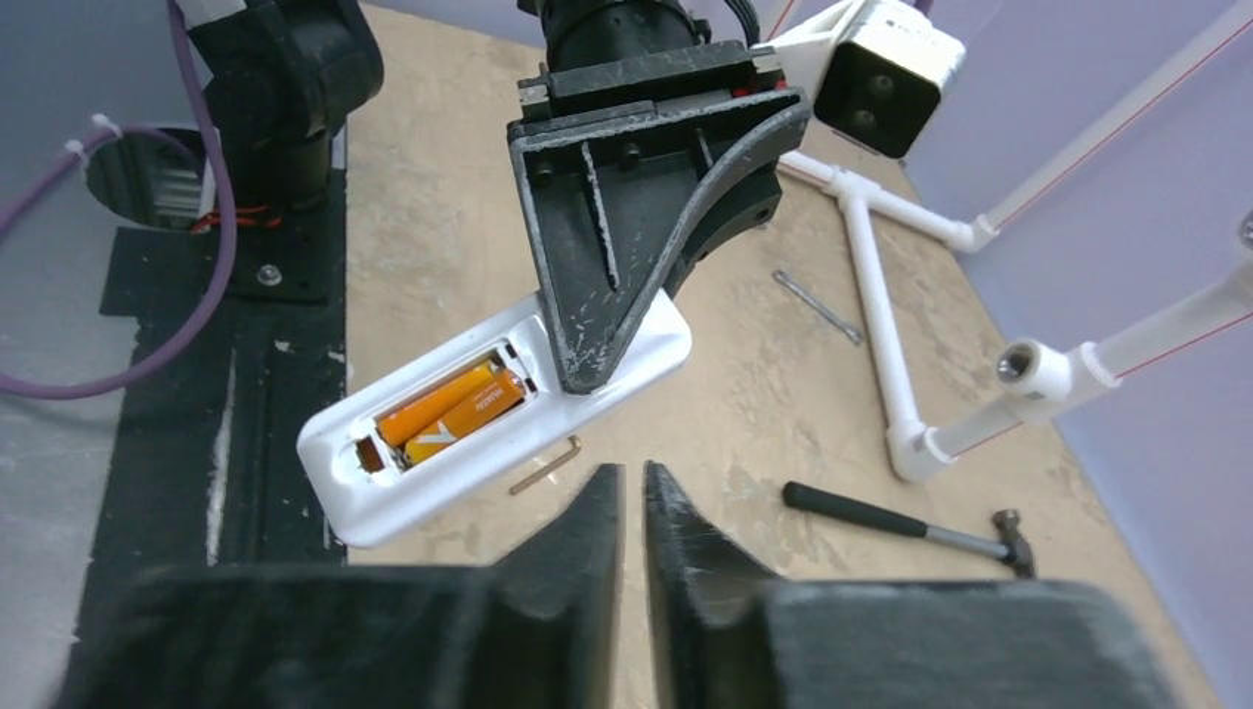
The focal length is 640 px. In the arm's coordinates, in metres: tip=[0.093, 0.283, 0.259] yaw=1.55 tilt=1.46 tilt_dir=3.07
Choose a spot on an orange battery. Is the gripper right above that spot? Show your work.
Orange battery: pixel (494, 399)
Spot straight below the gripper: (451, 674)
Error right in the image ≈ -0.027 m, after correcting for the viewing angle (in raw pixels, the point is right of the landing spot)
Error up in the image ≈ 0.045 m
Image right, in the arm's axes = (cos(yaw), sin(yaw)) = (cos(1.55), sin(1.55)) = (0.021, 1.000)
Image up, in the arm's axes = (-sin(yaw), cos(yaw)) = (-1.000, 0.021)
Move = error right · image right + error up · image up = -0.027 · (0.021, 1.000) + 0.045 · (-1.000, 0.021) = (-0.046, -0.026) m
New position = tip + move = (0.093, 0.283) + (-0.046, -0.026) = (0.047, 0.257) m
Length of the move = √((-0.046)² + (-0.026)²) = 0.053 m
Lined up (within 0.02 m)? 0.053 ≥ 0.02, so no
